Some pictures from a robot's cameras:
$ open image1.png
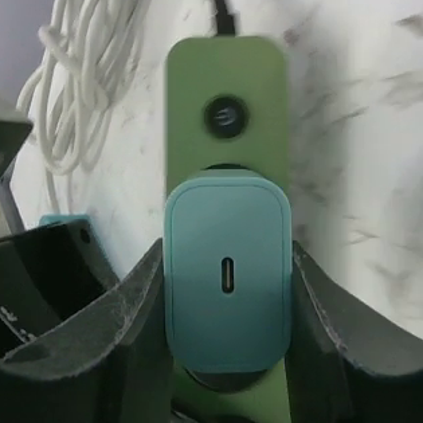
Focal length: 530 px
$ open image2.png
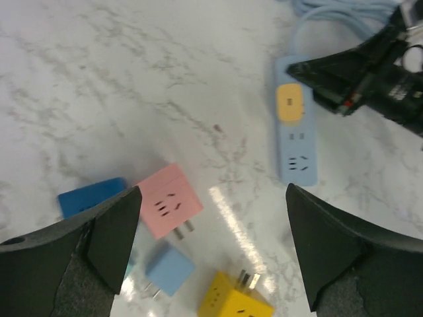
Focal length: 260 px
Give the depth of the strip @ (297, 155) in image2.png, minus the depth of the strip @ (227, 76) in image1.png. 147 millimeters
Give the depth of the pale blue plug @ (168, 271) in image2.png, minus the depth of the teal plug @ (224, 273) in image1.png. 173 millimeters
